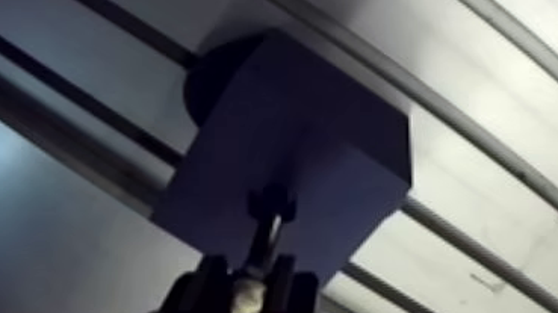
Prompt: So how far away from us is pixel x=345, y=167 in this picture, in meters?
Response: 0.202

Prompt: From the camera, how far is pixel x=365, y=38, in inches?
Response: 9.9

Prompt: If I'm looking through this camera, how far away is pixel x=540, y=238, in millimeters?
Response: 276

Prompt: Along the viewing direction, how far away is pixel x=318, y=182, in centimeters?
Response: 20.6

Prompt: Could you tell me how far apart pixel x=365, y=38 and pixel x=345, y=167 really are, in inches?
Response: 3.0

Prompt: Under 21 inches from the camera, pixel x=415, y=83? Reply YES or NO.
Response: YES

